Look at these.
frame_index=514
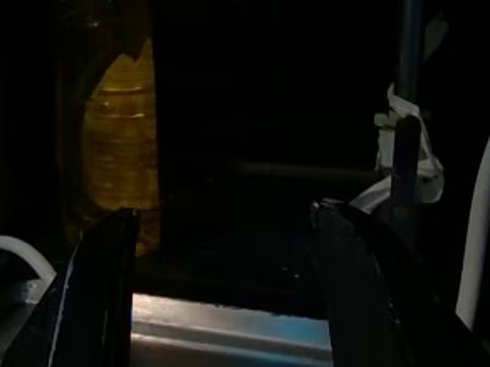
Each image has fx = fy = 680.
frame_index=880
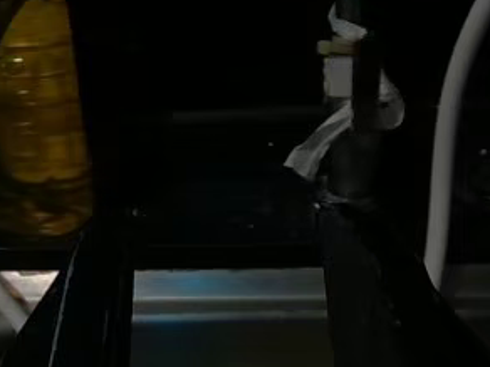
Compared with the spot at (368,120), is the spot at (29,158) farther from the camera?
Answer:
yep
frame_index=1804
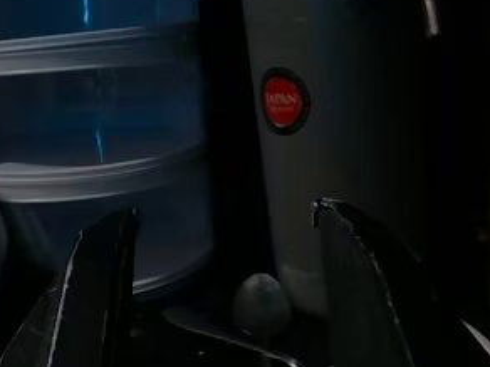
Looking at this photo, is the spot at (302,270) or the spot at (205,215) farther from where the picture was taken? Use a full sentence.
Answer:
Depth comparison of the spot at (302,270) and the spot at (205,215): the farther is the spot at (205,215).
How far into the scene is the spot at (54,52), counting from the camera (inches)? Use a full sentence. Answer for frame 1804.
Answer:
The depth of the spot at (54,52) is 19.4 inches.
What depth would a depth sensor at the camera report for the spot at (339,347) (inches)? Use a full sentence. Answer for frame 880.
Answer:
The spot at (339,347) lies at roughly 3.9 inches from the camera.
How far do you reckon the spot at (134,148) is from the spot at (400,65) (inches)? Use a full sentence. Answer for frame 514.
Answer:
In the real scene, the spot at (134,148) and the spot at (400,65) are separated by 7.6 inches, point to point.
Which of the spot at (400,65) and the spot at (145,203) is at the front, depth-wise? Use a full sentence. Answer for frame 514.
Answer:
Looking at the spot at (400,65) and the spot at (145,203), what sits nearer the lens is the spot at (400,65).
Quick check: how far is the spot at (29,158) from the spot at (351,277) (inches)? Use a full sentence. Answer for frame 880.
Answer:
The distance of the spot at (29,158) from the spot at (351,277) is about 14.8 inches.
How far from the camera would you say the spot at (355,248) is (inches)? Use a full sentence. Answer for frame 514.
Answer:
The distance from the camera to the spot at (355,248) is 3.7 inches.
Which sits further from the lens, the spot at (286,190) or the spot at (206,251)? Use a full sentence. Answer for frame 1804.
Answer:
Of the spot at (206,251) and the spot at (286,190), the one farther from the camera is the spot at (206,251).
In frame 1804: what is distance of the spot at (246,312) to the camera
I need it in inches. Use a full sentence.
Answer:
The spot at (246,312) is at a depth of 20.0 inches.
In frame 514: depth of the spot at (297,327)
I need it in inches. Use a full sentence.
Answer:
The spot at (297,327) sits 17.9 inches from the camera.
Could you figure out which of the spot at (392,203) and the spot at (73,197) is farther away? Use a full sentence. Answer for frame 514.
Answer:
As for the spot at (392,203) and the spot at (73,197), the farther away is the spot at (73,197).
